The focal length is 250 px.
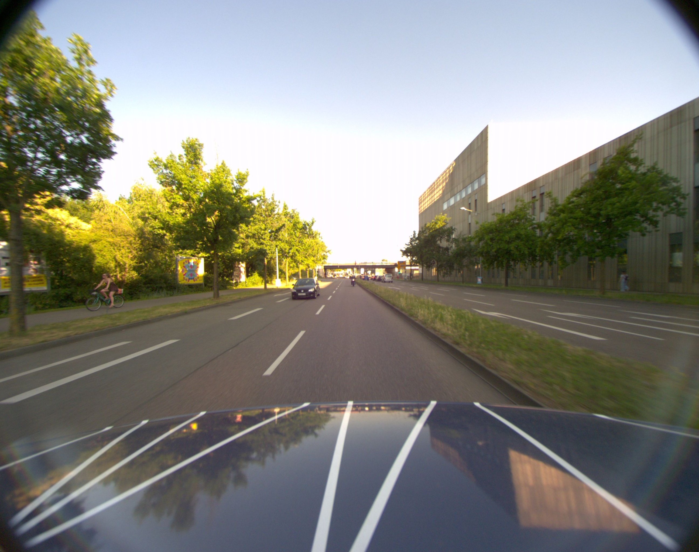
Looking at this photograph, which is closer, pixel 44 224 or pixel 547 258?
pixel 44 224

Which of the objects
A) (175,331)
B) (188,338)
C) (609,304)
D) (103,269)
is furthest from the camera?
(103,269)

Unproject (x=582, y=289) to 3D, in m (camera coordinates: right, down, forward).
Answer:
(20.18, 0.92, 21.43)

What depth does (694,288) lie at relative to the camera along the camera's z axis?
56.0ft

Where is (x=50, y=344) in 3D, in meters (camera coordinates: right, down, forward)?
(-7.57, 1.66, 6.18)

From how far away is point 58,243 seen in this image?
44.4ft

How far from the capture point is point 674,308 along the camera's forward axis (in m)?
11.9

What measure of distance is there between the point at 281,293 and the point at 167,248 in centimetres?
979

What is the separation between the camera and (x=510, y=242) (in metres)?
25.3

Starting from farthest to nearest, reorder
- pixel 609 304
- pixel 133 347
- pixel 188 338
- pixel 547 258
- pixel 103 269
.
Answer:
pixel 547 258 > pixel 103 269 > pixel 609 304 > pixel 188 338 > pixel 133 347

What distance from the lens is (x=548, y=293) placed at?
1957 centimetres

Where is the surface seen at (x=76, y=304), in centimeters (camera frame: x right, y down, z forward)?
(-1669, 156, 1494)

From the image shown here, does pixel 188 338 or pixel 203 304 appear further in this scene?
pixel 203 304

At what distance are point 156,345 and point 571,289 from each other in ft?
97.4

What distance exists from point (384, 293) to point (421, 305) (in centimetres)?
687

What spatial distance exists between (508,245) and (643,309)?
1361 cm

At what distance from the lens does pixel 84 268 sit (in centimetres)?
1445

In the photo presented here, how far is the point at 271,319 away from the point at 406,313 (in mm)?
5233

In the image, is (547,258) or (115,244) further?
(547,258)

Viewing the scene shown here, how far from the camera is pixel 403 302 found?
10526 millimetres

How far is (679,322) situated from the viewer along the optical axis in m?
8.12

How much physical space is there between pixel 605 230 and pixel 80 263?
1320 inches

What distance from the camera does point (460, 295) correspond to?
726 inches
